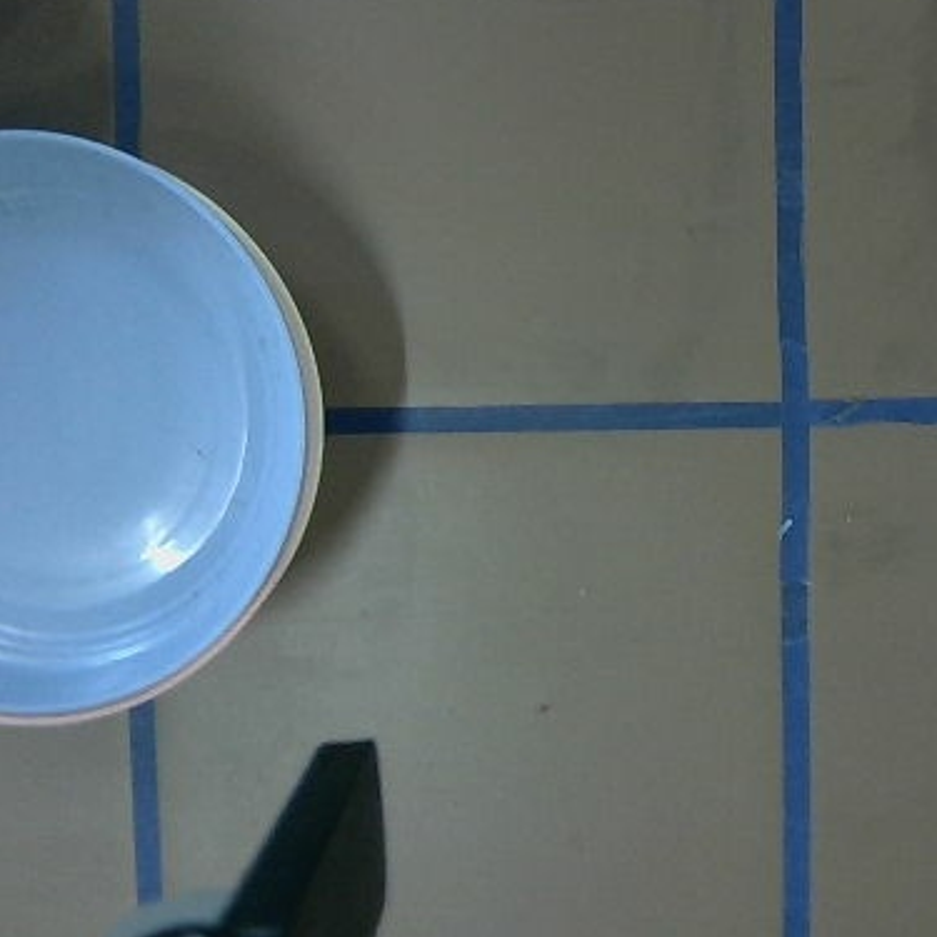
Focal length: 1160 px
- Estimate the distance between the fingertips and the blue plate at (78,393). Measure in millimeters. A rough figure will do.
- 352 mm.
